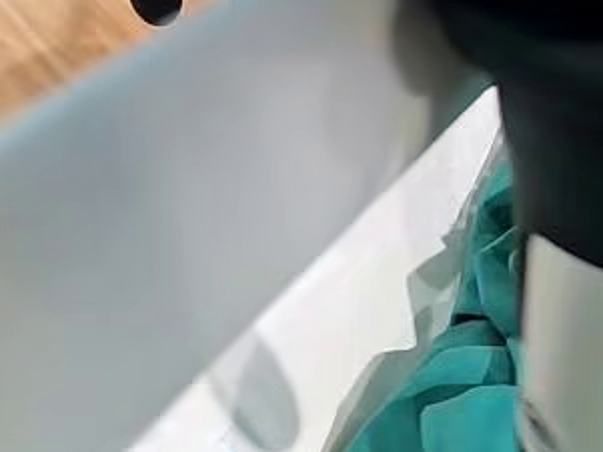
Relative to the camera, the spot at x=587, y=71 sits at a depth of 5.8 cm.
Relative to the camera, the spot at x=31, y=449 sits at a depth of 7.5 cm.
Relative to the camera, the spot at x=531, y=435 sits at a depth of 9.3 cm.
Relative to the camera, the spot at x=553, y=93 sits at a depth of 6.2 cm.
Relative to the camera, the spot at x=307, y=121 sits at a depth of 7.3 cm.
Relative to the camera, the spot at x=349, y=139 sits at a depth of 8.1 cm.
